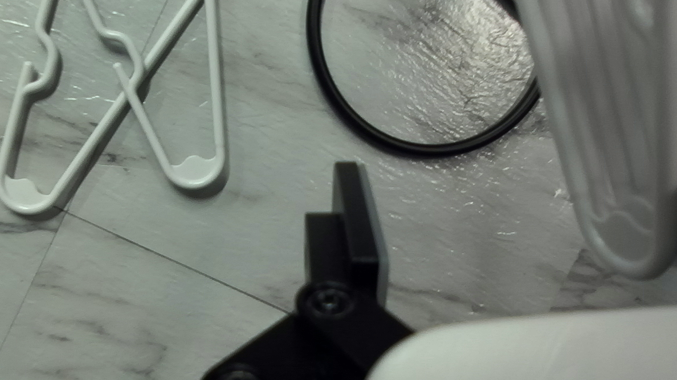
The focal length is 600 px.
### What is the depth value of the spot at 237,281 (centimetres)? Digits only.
37.9

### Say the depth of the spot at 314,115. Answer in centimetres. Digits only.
38.0

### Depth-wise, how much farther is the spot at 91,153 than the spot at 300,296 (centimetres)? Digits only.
24.3

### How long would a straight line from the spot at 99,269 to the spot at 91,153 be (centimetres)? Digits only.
7.2

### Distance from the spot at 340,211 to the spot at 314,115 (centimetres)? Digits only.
26.0

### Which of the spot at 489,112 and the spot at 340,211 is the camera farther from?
spot at 489,112

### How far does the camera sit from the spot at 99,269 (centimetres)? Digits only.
36.0

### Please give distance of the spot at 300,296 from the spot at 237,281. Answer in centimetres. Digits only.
28.3

